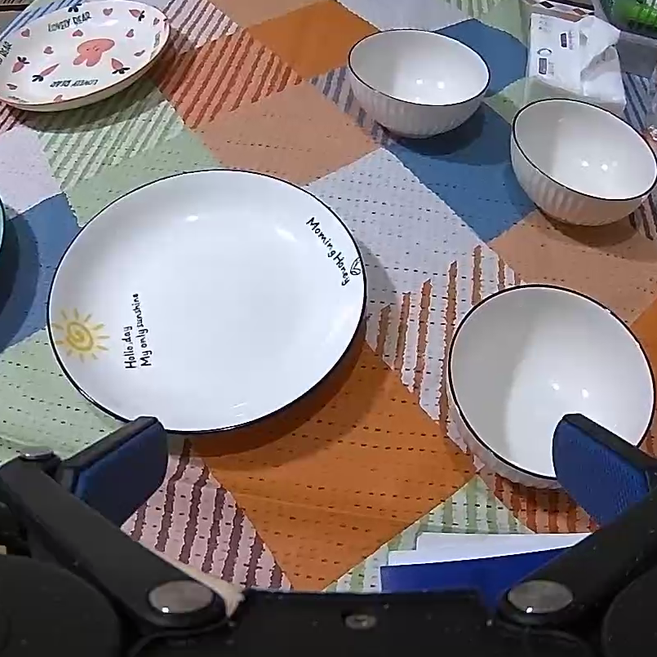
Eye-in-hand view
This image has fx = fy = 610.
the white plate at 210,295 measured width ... 8.0 in
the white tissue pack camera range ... 20.6 in
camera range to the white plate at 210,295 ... 15.6 in
